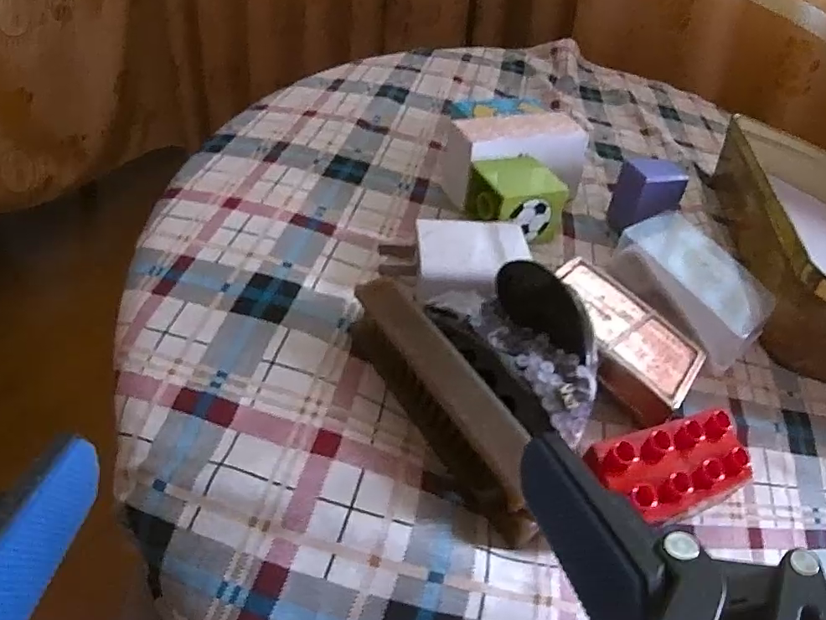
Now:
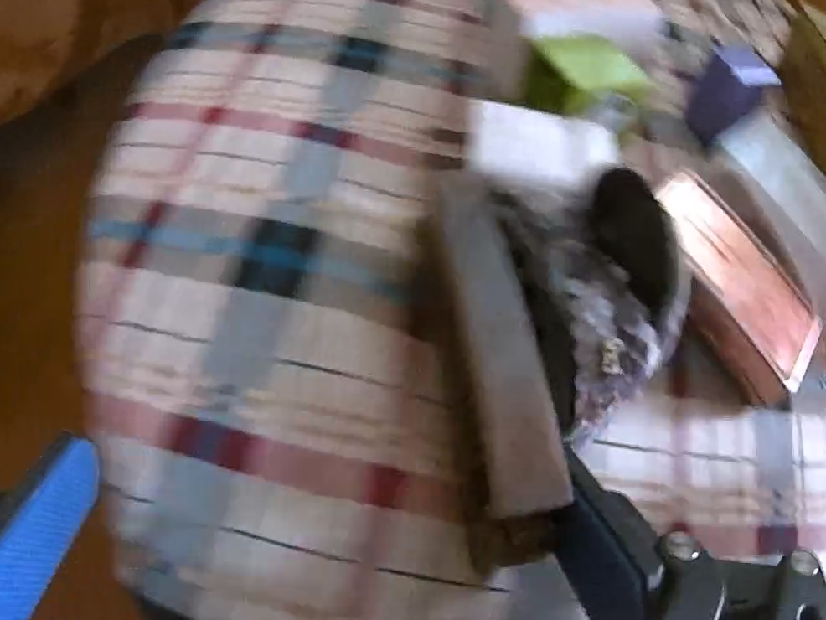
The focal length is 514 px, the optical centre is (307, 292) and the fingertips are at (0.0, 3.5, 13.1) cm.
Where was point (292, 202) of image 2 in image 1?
[283, 265]
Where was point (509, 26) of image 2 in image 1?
[462, 151]
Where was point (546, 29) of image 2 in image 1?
[482, 153]
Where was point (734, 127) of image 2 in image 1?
[645, 222]
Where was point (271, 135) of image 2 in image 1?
[272, 220]
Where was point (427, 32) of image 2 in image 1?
[401, 155]
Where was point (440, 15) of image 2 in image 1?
[414, 143]
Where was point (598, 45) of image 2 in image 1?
[525, 164]
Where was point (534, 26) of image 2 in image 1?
[477, 151]
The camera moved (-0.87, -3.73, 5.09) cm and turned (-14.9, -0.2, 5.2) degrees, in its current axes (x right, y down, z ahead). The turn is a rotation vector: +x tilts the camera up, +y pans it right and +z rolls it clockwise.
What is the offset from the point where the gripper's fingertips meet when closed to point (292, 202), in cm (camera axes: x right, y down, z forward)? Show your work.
Same point in image 1: (283, 265)
Lens distortion: small
With the camera's turn undone = (283, 265) rotated by (14.9, 0.2, -5.2) degrees = (275, 129)
Disparity in y = 129 - 202 = -73 px
Pixels from centre = 129 - 292 = -163 px
Depth = (focal length · move down - pixels from centre · move ahead) / disparity = (514 · (-3.73) - (-163) · 5.09) / (-73) = (-1917.22 - (-829.67)) / (-73) = -1087.55 / (-73) = 14.9 cm
Right of the camera = (x - centre x) · depth / focal length = (292 - 307) · 14.9 / 514 = -0.4 cm
Down from the camera = (y - centre y) · depth / focal length = (202 - 292) · 14.9 / 514 = -2.6 cm
From the fingertips = (right, down, depth) - fingertips = (-0.4, -2.6, 14.9) - (0.0, 3.5, 13.1) = (-0.4, -6.1, 1.8) cm
Is that point where the fingertips would close? no
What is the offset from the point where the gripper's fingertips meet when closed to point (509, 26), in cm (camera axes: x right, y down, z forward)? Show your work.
Same point in image 1: (462, 151)
Lens distortion: too large to triangulate
Estimated depth ≈ 15.8 cm
Right of the camera ≈ 7.4 cm
Down from the camera ≈ -9.7 cm
From the fingertips = (right, down, depth) - fingertips = (7.4, -9.7, 15.8) - (0.0, 3.5, 13.1) = (7.4, -13.2, 2.7) cm
Is that point where the fingertips would close? no
